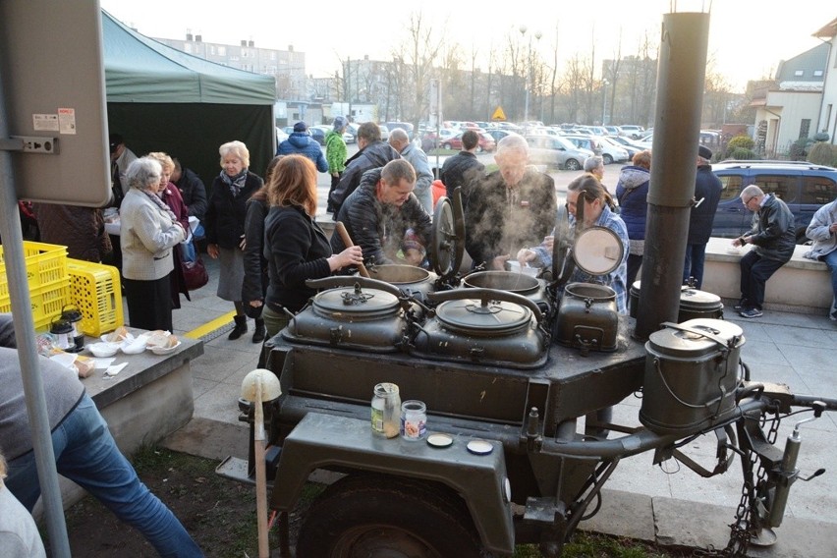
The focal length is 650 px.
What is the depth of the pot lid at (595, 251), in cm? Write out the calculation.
Opposite edges: (573, 251), (625, 251)
Real size ≈ 24.7 cm
Size in pixels = 625 - 573 = 52 px
Depth = focal length × real size / size in pixels = 650 × 24.7 / 52 = 308.8 cm
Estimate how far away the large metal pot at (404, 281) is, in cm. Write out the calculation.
Opposite edges: (374, 265), (431, 291)
Real size ≈ 34.1 cm
Size in pixels = √((431 - 374)² + (291 - 265)²) = 63 px
Depth = focal length × real size / size in pixels = 650 × 34.1 / 63 = 351.8 cm
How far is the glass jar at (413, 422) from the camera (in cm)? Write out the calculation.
Opposite edges: (413, 399), (413, 440)
Real size ≈ 14.9 cm
Size in pixels = 440 - 399 = 41 px
Depth = focal length × real size / size in pixels = 650 × 14.9 / 41 = 236.2 cm
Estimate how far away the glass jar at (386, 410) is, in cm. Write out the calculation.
Opposite edges: (387, 382), (385, 438)
Real size ≈ 20.3 cm
Size in pixels = √((387 - 385)² + (438 - 382)²) = 56 px
Depth = focal length × real size / size in pixels = 650 × 20.3 / 56 = 235.6 cm
